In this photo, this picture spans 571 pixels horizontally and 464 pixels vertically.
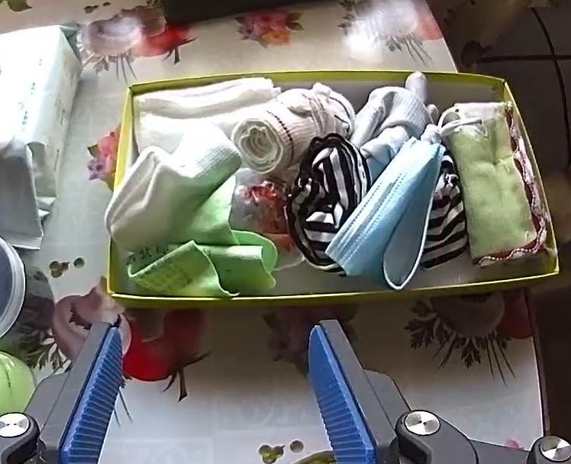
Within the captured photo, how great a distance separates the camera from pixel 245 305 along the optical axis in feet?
0.855

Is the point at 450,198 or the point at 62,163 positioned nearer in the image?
the point at 450,198

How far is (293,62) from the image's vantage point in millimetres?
362

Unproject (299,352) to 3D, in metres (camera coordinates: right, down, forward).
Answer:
(0.010, 0.074, 0.281)

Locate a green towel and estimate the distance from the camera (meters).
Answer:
[492, 190], 0.285 meters

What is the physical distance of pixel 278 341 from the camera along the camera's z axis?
283mm

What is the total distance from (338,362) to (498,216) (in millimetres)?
215

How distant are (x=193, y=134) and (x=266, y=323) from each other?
12.3 cm

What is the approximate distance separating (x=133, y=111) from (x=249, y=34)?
0.129 meters

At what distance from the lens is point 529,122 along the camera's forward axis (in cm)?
57.1

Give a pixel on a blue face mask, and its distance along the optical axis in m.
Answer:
(389, 220), 0.249 m

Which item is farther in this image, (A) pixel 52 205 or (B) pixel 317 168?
(A) pixel 52 205

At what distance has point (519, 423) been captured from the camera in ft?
0.880

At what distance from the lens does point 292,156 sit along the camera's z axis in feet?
0.885

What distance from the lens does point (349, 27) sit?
0.380 metres

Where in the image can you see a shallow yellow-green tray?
(530, 144)

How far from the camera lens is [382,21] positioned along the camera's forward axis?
1.268 ft

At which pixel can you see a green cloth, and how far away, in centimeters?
(206, 259), 25.6 centimeters

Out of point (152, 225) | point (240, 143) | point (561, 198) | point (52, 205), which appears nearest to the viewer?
point (152, 225)

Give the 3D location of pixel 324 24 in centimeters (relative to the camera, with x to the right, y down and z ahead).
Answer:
(3.8, -17.9, 38.0)

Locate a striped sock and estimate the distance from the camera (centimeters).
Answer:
(320, 198), 27.0 centimeters

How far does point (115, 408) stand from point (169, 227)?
0.388 feet
